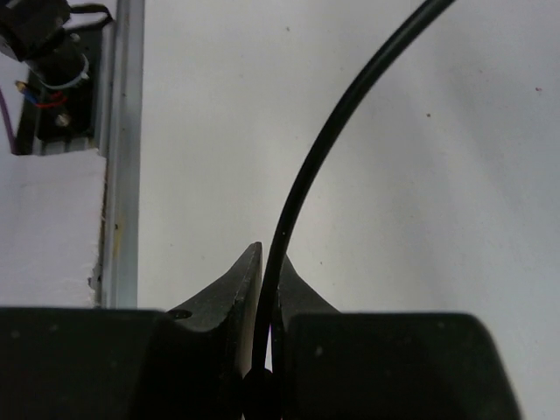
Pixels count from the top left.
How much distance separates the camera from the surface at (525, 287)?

325 mm

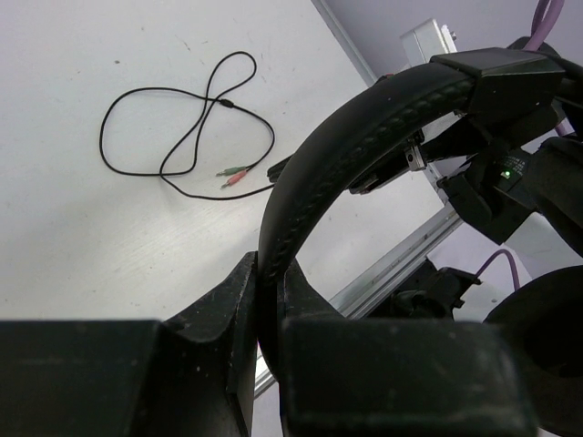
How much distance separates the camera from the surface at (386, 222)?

634 mm

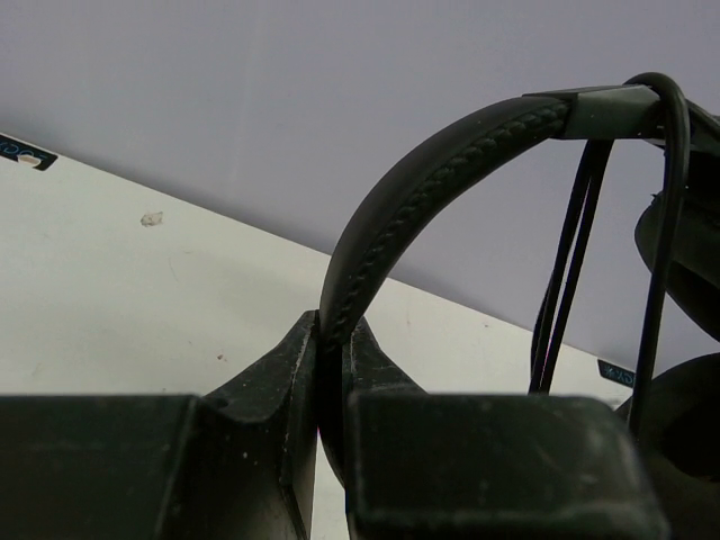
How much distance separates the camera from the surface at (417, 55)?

426 mm

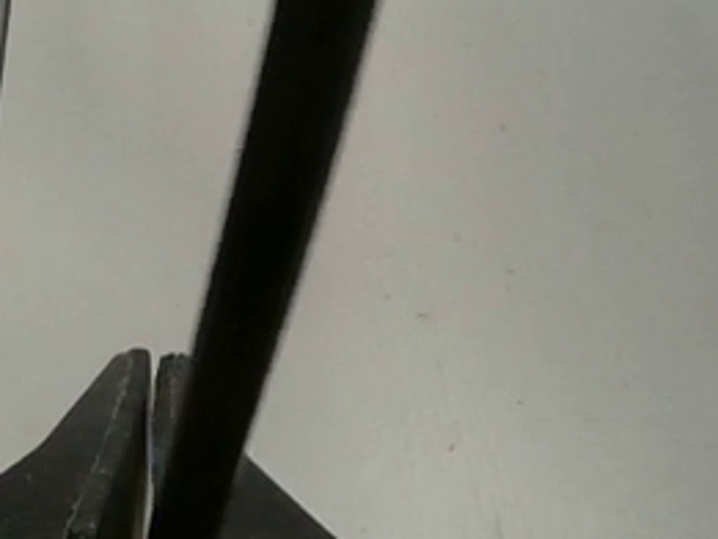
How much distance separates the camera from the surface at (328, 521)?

410 mm

